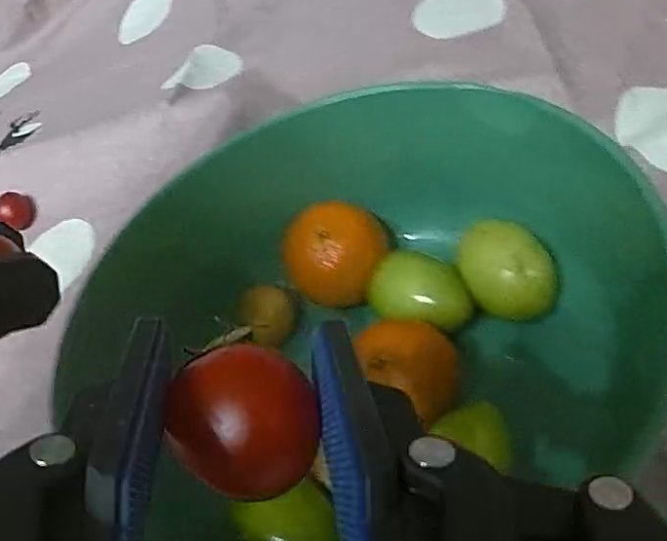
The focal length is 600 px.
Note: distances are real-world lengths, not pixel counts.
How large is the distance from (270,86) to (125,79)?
0.167 m

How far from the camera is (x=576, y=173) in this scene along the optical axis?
0.197 m

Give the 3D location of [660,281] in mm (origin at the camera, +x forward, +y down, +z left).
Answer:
(152, 6, -93)

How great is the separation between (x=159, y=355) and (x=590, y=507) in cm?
7.7

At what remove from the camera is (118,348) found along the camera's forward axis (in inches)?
8.62

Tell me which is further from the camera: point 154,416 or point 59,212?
point 59,212

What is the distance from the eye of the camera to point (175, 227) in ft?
0.796

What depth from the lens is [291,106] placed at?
14.82 inches

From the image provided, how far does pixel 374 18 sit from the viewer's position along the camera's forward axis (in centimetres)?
41.5

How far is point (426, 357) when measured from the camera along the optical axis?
0.655ft

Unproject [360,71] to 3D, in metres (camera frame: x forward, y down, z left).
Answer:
(0.378, -0.130, -0.020)

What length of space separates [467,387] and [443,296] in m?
0.036

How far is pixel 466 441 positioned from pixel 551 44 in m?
0.266

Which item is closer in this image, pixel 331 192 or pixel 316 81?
pixel 331 192

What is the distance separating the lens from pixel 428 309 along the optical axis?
0.224 meters

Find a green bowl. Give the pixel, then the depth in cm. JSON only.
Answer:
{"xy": [622, 175], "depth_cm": 17.2}

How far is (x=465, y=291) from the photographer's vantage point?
228 millimetres
